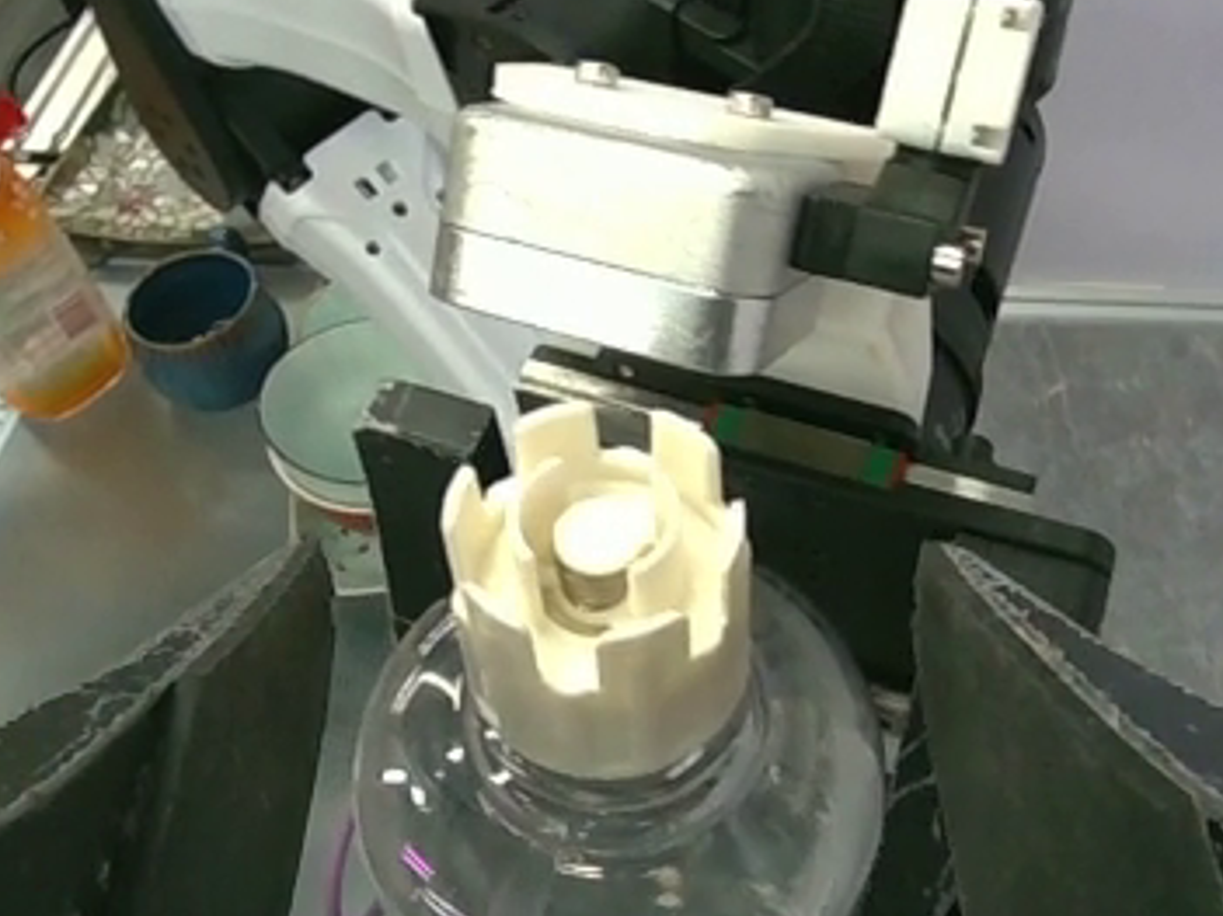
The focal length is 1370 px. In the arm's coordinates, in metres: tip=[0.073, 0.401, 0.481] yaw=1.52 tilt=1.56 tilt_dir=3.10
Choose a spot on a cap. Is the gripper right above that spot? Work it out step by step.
Cap: pixel (597, 572)
Going straight down, the gripper lands at: (624, 583)
Gap right in the image ≈ -0.001 m
Gap up in the image ≈ -0.008 m
Image right, in the arm's axes = (cos(yaw), sin(yaw)) = (cos(1.52), sin(1.52)) = (0.051, 0.999)
Image up, in the arm's axes = (-sin(yaw), cos(yaw)) = (-0.999, 0.051)
Move = gap right × image right + gap up × image up = -0.001 × (0.051, 0.999) + (-0.008) × (-0.999, 0.051) = (0.008, -0.001) m
New position = tip + move = (0.073, 0.401) + (0.008, -0.001) = (0.081, 0.400) m
Length of the move = √(0.008² + (-0.001)²) = 0.008 m
Lined up (within 0.02 m)? 0.008 < 0.02, so yes
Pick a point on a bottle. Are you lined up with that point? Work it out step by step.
Bottle: pixel (614, 914)
Going straight down, the gripper lands at: (624, 583)
Gap right in the image ≈ -0.004 m
Gap up in the image ≈ -0.029 m
Image right, in the arm's axes = (cos(yaw), sin(yaw)) = (cos(1.52), sin(1.52)) = (0.051, 0.999)
Image up, in the arm's axes = (-sin(yaw), cos(yaw)) = (-0.999, 0.051)
Move = gap right × image right + gap up × image up = -0.004 × (0.051, 0.999) + (-0.029) × (-0.999, 0.051) = (0.029, -0.005) m
New position = tip + move = (0.073, 0.401) + (0.029, -0.005) = (0.102, 0.396) m
Length of the move = √(0.029² + (-0.005)²) = 0.029 m
Lined up (within 0.02 m)? 0.029 ≥ 0.02, so no
